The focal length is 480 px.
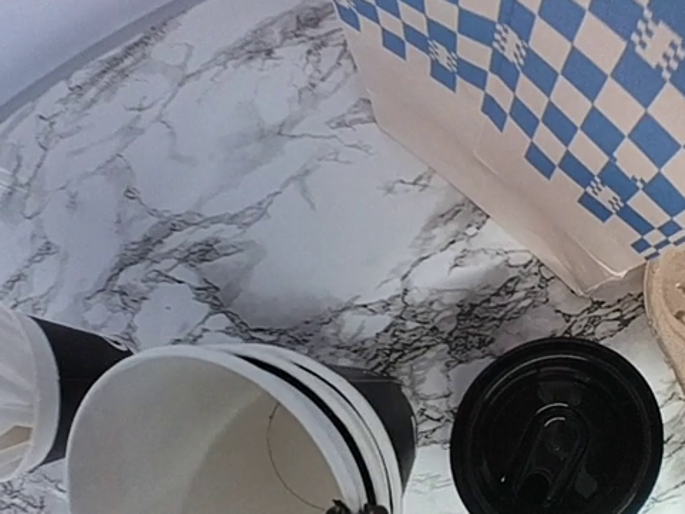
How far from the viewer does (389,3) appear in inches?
5.67

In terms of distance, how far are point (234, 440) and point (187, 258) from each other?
0.497 ft

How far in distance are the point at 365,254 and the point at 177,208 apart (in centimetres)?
13.0

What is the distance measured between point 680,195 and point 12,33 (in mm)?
485

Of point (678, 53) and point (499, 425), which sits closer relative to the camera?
point (678, 53)

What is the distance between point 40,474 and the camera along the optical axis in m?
0.293

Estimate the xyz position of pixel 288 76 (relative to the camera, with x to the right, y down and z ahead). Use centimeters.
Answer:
(-3.6, -12.1, 30.5)

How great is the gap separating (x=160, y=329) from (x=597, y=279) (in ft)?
0.821

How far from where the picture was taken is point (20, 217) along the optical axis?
34.5 cm

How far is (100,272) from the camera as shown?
1.016 feet

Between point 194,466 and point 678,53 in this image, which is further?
point 194,466

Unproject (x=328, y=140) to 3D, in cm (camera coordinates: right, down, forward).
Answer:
(-0.9, -7.1, 28.7)

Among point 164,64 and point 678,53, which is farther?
point 164,64

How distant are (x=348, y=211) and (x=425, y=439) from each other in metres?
0.133

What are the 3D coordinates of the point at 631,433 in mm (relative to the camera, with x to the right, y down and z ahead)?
(120, 72, 166)

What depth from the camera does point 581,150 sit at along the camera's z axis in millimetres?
123

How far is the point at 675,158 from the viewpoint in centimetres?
9.2

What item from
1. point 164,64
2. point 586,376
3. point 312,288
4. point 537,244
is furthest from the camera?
point 164,64

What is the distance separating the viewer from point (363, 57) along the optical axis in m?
0.197

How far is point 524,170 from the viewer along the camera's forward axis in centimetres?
16.1

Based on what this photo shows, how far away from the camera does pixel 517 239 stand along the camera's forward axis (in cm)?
24.3

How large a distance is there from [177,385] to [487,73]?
13.4 cm

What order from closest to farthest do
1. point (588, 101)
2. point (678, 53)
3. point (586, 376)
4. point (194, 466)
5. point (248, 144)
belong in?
1. point (678, 53)
2. point (588, 101)
3. point (194, 466)
4. point (586, 376)
5. point (248, 144)
